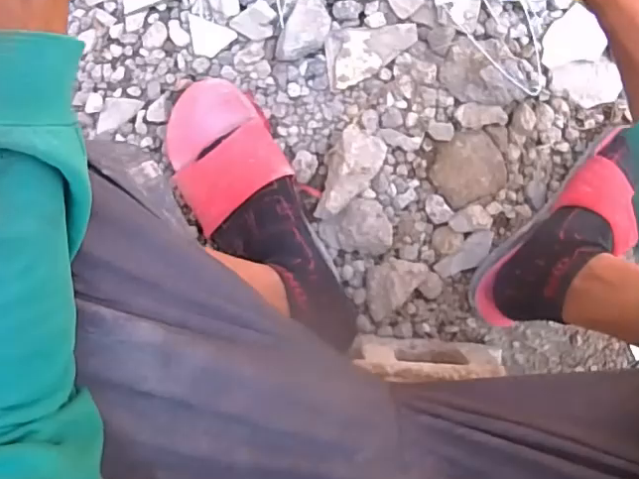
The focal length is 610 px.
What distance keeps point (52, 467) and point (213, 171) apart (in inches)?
16.27

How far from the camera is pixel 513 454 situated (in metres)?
0.340

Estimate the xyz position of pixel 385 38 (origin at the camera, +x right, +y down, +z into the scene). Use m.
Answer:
(0.068, -0.216, 0.625)

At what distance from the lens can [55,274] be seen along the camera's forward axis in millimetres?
270

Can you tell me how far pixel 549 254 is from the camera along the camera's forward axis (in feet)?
1.885

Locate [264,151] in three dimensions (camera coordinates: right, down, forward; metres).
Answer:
(-0.055, -0.089, 0.608)

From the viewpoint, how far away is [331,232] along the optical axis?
661mm

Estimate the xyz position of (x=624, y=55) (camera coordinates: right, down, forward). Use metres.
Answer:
(0.182, -0.117, 0.326)

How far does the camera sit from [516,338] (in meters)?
0.694

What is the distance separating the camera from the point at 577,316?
54.2 cm

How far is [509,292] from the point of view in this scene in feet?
2.015

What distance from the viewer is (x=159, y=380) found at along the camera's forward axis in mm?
321

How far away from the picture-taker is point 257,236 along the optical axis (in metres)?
0.602
